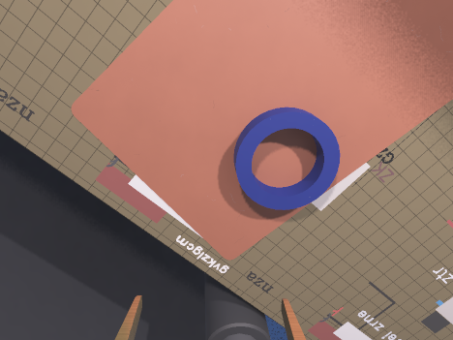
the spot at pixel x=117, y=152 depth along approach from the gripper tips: 22.2 centimetres
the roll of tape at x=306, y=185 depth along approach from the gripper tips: 21.4 centimetres
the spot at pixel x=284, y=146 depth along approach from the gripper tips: 22.9 centimetres
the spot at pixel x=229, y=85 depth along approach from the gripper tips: 22.7 centimetres
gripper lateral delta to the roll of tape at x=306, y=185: Right: 10.2 centimetres
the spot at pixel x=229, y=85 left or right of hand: Right
